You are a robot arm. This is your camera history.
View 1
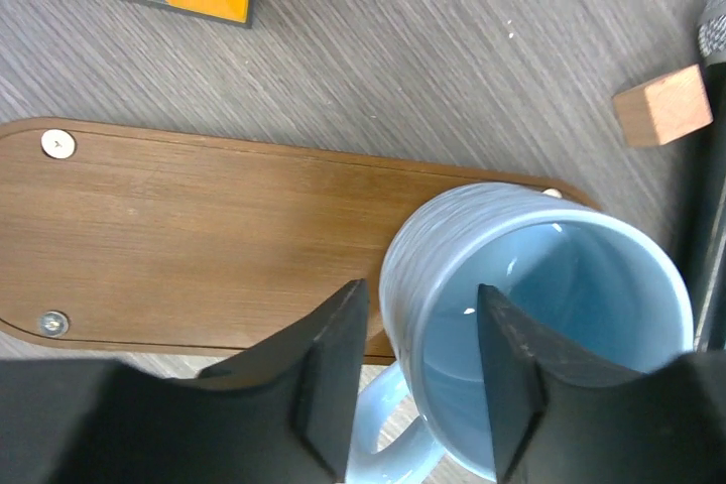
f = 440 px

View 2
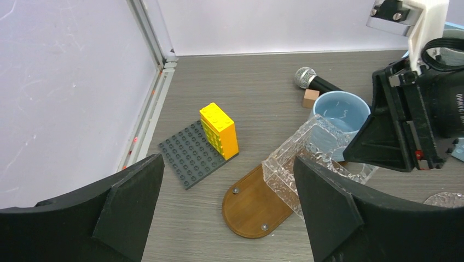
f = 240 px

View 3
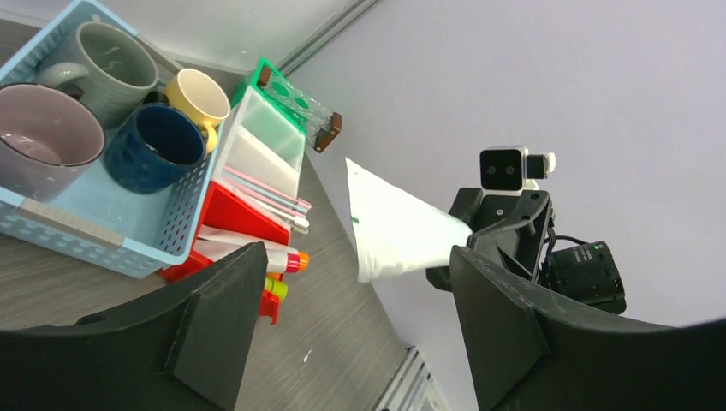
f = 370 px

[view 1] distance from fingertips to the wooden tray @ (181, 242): 11.6 cm.
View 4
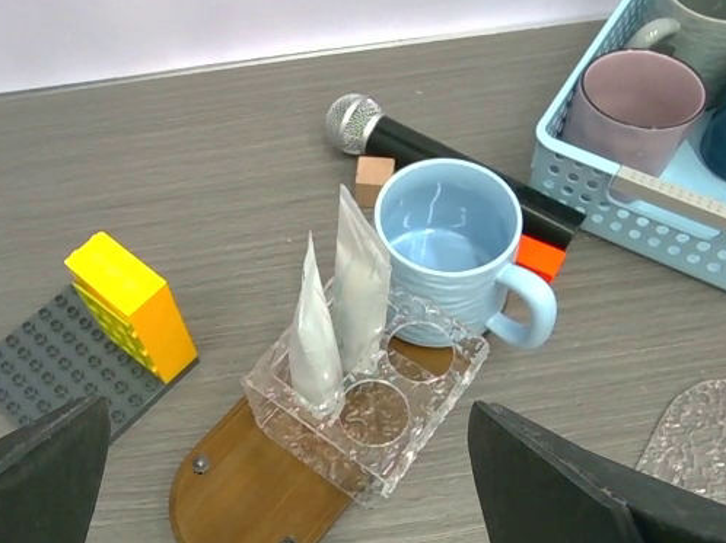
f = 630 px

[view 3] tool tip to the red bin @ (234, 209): 40.0 cm.
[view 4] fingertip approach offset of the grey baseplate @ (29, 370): 20.4 cm.
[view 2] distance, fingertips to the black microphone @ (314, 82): 44.9 cm.
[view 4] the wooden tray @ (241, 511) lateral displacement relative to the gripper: 3.2 cm to the left.
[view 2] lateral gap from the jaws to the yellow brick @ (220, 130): 1.6 cm to the left.
